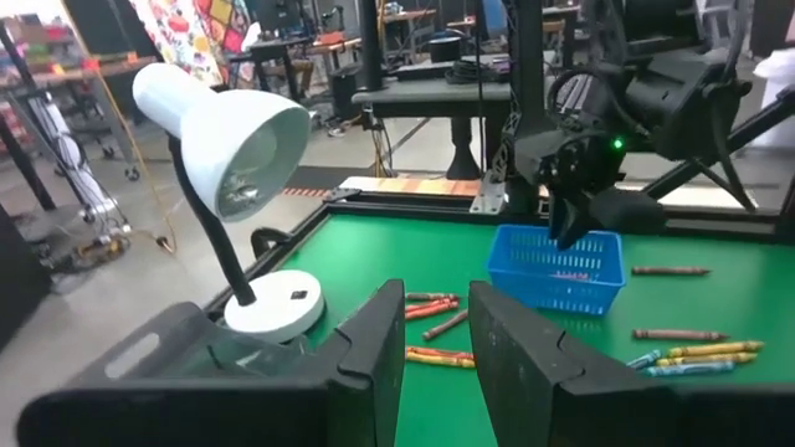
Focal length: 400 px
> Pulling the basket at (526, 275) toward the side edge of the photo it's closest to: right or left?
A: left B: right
B: right
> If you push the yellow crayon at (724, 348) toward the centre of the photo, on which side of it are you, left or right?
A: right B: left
A: right
